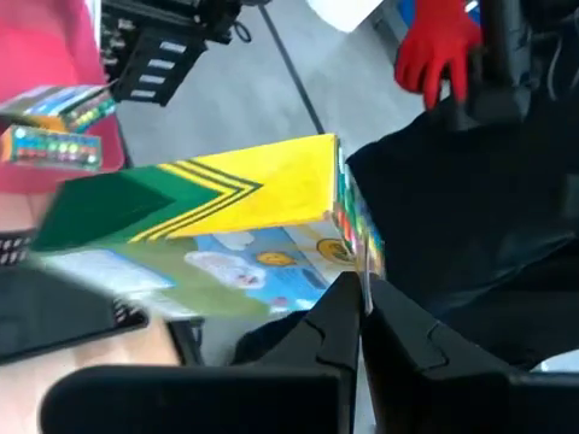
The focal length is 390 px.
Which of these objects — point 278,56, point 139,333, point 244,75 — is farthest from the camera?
point 278,56

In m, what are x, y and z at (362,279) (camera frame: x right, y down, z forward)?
(0.018, 0.016, 0.097)

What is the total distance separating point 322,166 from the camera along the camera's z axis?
0.333 ft

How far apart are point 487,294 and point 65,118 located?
1.081 meters

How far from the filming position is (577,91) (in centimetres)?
51.6

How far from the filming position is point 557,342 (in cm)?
104.6

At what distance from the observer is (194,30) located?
0.716 meters

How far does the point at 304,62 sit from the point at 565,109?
2.463m

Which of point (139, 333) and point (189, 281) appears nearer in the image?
point (189, 281)

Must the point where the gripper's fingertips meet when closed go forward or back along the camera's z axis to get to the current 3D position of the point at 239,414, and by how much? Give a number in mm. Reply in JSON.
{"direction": "back", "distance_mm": 72}

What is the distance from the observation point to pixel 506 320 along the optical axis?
42.06 inches

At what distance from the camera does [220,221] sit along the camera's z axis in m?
0.102

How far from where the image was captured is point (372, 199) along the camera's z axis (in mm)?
781

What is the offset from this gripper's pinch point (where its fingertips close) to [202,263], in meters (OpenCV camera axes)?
(-0.044, -0.007, 0.008)

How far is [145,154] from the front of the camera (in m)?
1.620

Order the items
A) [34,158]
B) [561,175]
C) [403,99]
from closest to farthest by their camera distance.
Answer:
[34,158] < [561,175] < [403,99]

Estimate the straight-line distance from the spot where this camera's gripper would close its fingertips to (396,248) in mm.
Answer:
683

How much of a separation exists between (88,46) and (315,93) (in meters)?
2.277

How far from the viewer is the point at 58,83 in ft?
1.716

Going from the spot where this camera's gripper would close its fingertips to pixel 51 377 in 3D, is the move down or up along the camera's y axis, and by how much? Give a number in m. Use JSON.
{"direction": "down", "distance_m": 0.131}

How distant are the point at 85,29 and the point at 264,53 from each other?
215.8cm

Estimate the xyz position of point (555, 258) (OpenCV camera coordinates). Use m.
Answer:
(0.692, 0.108, 0.956)

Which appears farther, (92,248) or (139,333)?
(139,333)

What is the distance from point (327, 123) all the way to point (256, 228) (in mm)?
2580

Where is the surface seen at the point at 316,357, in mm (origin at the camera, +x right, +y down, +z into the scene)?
(4, 22, 60)

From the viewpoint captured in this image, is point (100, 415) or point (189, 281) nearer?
point (100, 415)

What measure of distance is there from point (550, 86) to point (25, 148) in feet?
2.090
